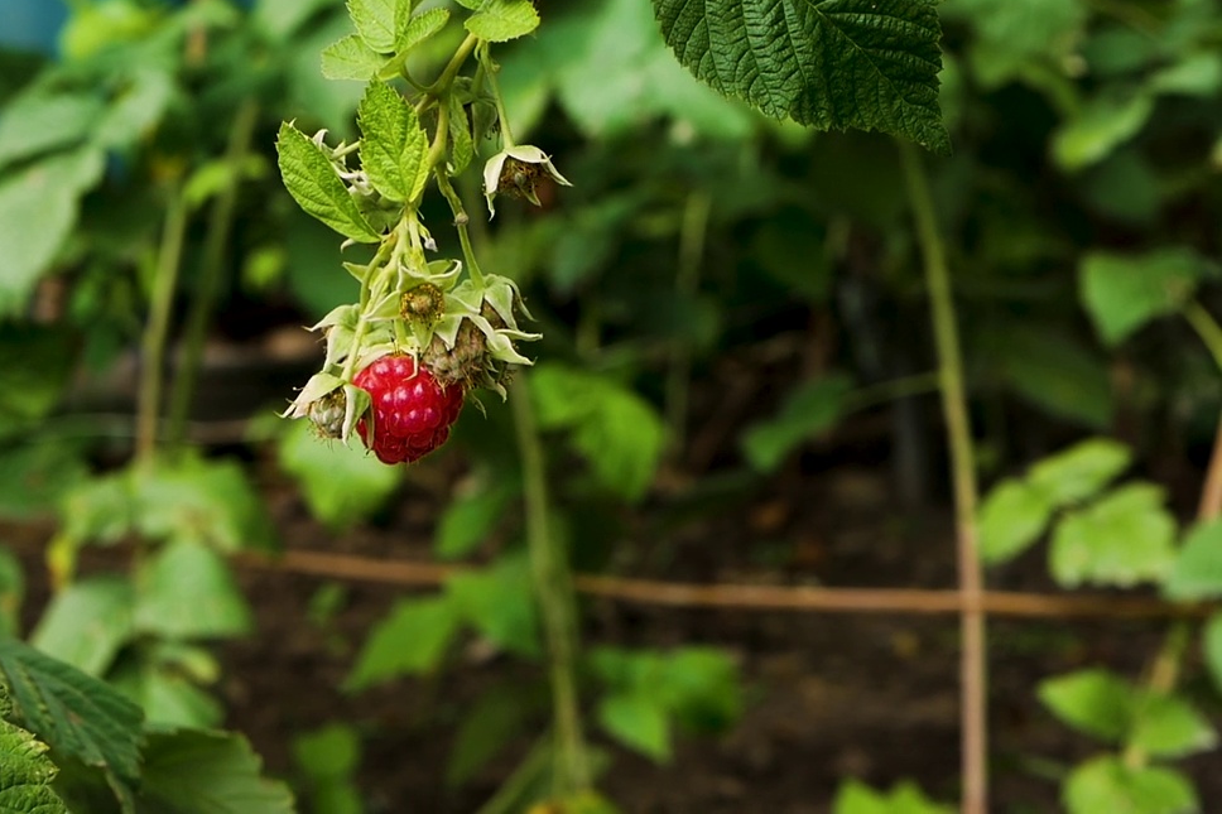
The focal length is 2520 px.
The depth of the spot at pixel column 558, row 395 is 34.6 inches.
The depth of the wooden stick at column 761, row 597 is 36.3 inches.
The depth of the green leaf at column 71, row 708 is 19.4 inches.
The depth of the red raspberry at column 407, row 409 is 17.7 inches.
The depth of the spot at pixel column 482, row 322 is 17.3 inches.
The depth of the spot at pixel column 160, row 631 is 33.5 inches.
